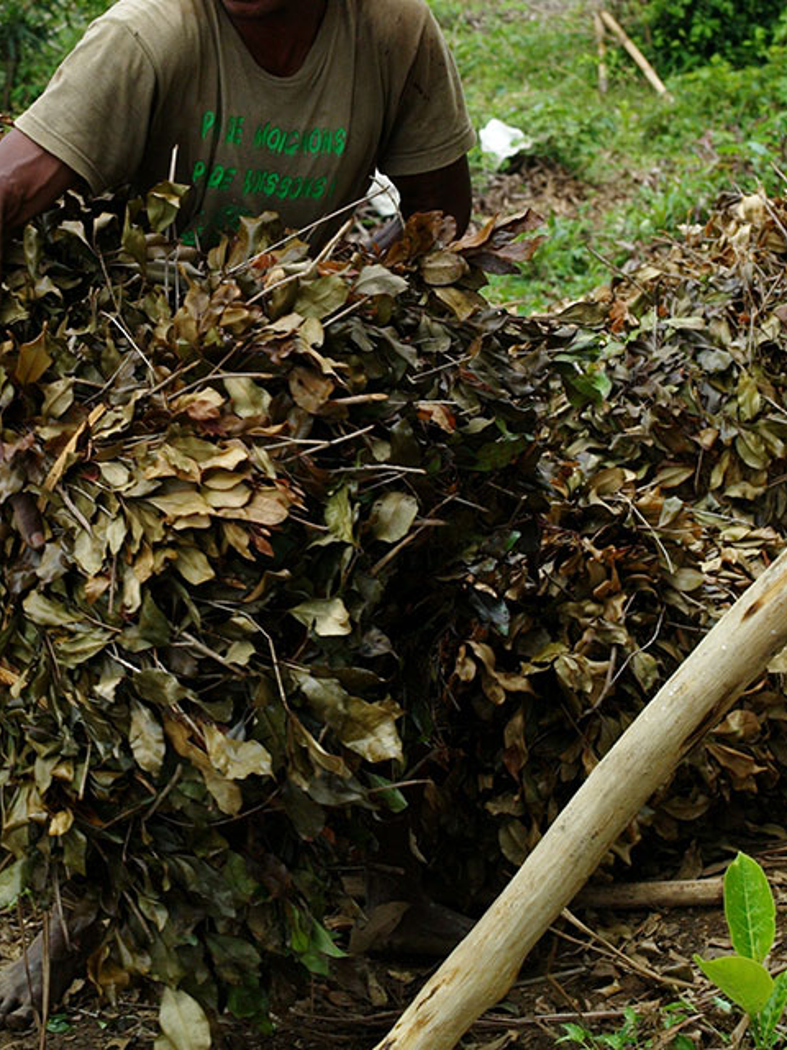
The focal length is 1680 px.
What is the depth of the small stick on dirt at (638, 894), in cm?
352.7
